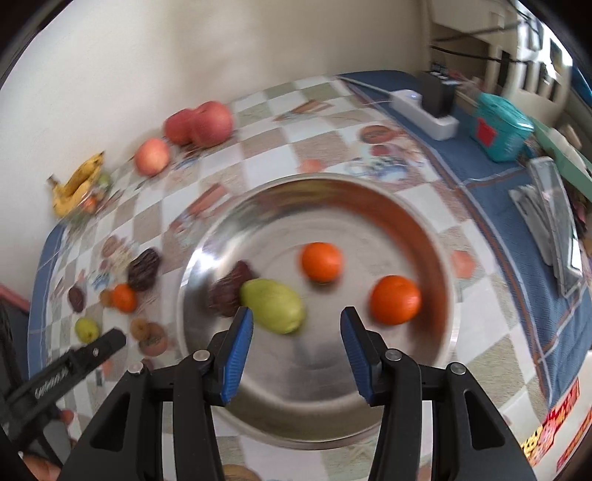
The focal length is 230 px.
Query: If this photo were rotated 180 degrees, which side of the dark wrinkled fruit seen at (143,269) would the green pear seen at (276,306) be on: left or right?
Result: left
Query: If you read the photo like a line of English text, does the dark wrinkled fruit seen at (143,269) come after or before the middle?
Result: before
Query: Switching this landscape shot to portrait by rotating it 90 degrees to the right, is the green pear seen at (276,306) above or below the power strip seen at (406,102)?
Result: above
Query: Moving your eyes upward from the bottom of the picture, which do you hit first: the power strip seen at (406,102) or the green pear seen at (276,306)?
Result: the green pear
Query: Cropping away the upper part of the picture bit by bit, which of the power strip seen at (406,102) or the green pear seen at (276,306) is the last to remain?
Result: the green pear
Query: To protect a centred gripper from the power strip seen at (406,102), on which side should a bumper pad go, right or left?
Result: right
